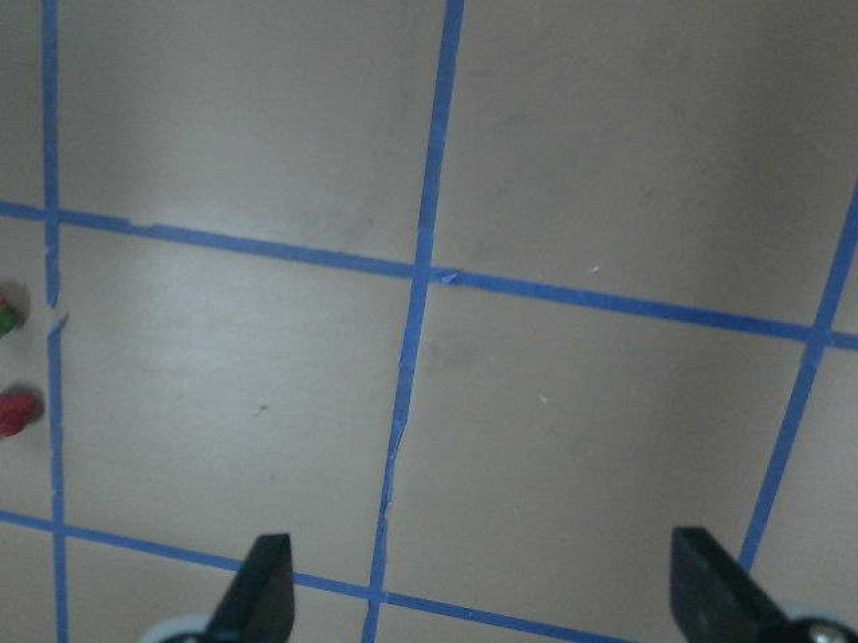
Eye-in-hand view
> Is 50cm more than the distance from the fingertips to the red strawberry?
Yes.
